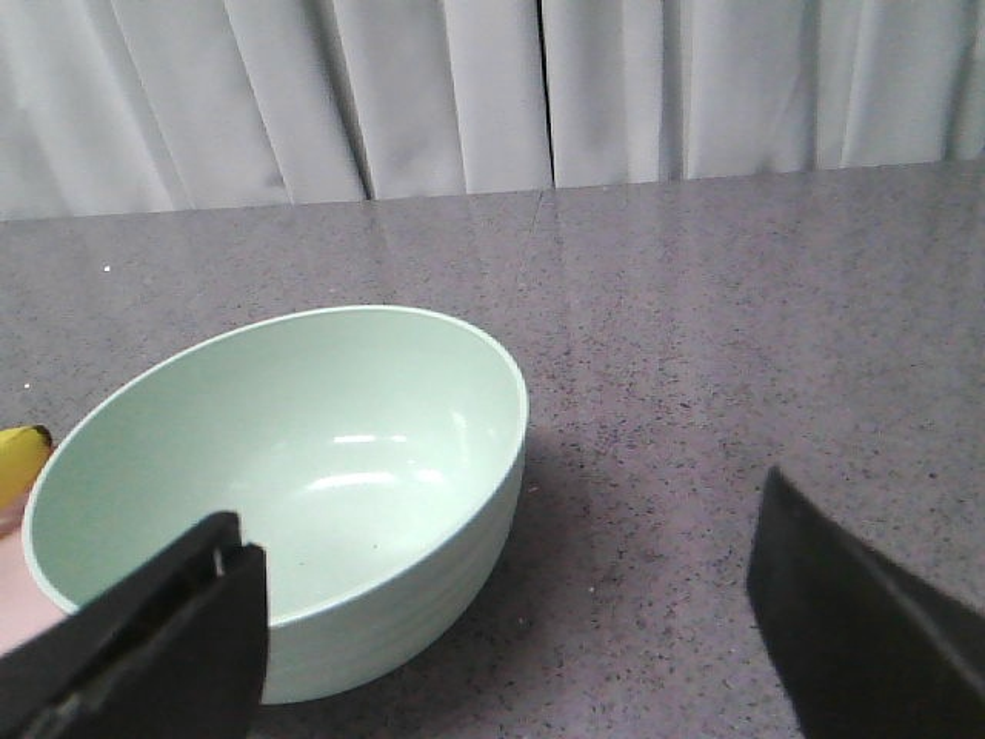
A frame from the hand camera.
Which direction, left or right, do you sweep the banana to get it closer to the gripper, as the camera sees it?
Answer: right
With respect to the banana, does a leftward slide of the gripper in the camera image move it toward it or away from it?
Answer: toward it
